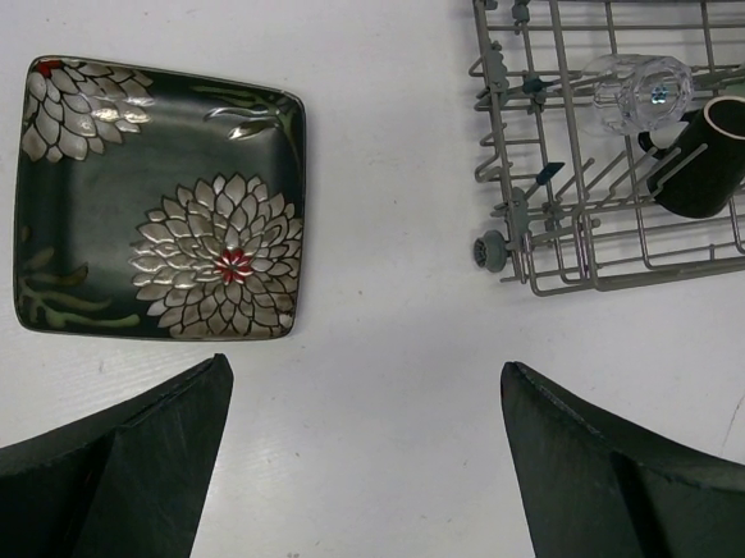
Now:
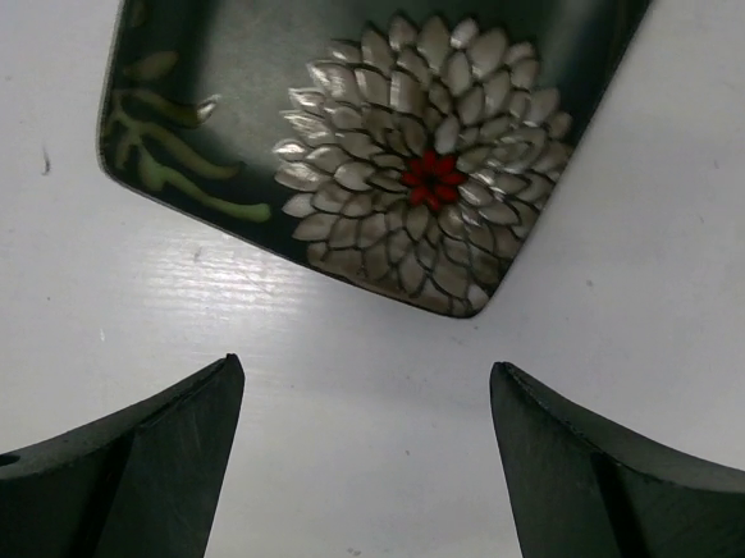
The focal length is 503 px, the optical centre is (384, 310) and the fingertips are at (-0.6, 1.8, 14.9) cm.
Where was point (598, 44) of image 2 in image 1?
[290, 165]
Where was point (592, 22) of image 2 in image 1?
[282, 156]
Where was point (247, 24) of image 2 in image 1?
[92, 221]
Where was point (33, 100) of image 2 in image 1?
out of view
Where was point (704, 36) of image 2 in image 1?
[352, 144]
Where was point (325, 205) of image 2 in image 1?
[173, 302]
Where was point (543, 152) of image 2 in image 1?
[288, 227]
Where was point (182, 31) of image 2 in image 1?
[53, 235]
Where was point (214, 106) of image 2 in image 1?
[85, 269]
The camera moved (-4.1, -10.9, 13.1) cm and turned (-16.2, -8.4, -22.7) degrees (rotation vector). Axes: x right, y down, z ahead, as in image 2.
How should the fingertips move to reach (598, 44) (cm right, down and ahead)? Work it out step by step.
Match in image 1: (290, 165)
Lens distortion: small
With the camera's turn undone = (290, 165) rotated by (16.2, 8.4, 22.7) degrees = (457, -17)
Disparity in x = 457 - 598 = -141 px
Pixels from centre = 457 - 384 = 73 px
Depth = (focal length * move right - pixels from centre * move ahead) / disparity = (503 * (-4.1) - 73 * 13.1) / (-141) = (-2062.3 - 956.3) / (-141) = -3018.6 / (-141) = 21.4 cm
Right of the camera ≈ 9.2 cm
Down from the camera ≈ -11.5 cm
From the fingertips = (right, down, depth) - fingertips = (9.2, -11.5, 21.4) - (-0.6, 1.8, 14.9) = (9.8, -13.3, 6.5) cm
Would closing now pinch that exact spot? no
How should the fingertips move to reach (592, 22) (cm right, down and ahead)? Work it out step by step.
Match in image 1: (282, 156)
Lens distortion: small
With the camera's turn undone = (282, 156) rotated by (16.2, 8.4, 22.7) degrees = (453, -31)
Disparity in x = 453 - 592 = -139 px
Pixels from centre = 453 - 384 = 69 px
Depth = (focal length * move right - pixels from centre * move ahead) / disparity = (503 * (-4.1) - 69 * 13.1) / (-139) = (-2062.3 - 903.9) / (-139) = -2966.2 / (-139) = 21.3 cm
Right of the camera ≈ 8.9 cm
Down from the camera ≈ -12.4 cm
From the fingertips = (right, down, depth) - fingertips = (8.9, -12.4, 21.3) - (-0.6, 1.8, 14.9) = (9.5, -14.2, 6.4) cm
Would closing now pinch that exact spot? no
